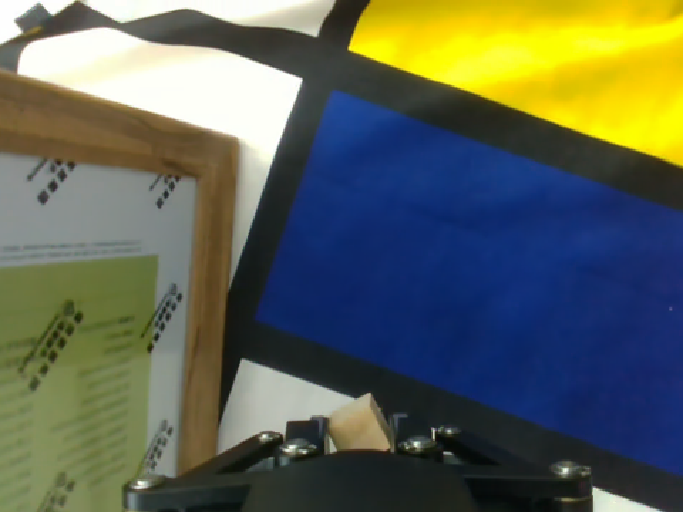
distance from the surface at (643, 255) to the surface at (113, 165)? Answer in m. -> 0.315 m
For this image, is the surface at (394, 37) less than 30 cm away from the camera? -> no
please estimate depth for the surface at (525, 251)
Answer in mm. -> 406 mm
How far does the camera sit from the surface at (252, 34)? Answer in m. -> 0.405 m
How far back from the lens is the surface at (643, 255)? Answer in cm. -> 39.9 cm
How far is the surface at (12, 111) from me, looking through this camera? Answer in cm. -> 25.3 cm
